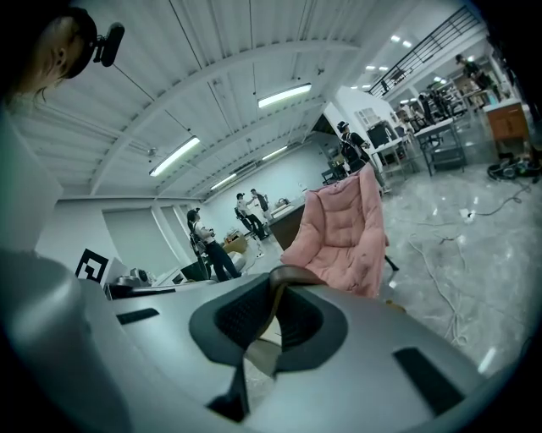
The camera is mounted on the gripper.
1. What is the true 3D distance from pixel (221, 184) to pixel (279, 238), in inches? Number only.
156.0
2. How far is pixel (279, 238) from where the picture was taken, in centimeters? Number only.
131.7
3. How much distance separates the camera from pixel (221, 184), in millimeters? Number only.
4493
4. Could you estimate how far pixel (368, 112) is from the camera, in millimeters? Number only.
2741
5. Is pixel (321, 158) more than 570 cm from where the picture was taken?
no
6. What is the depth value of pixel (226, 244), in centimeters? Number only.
371.9
